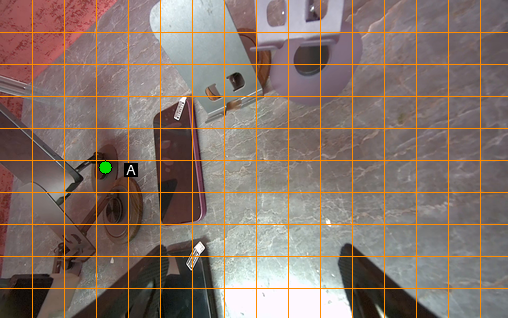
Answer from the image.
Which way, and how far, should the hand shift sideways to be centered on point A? left 9.8 inches
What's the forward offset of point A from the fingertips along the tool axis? 8.1 inches
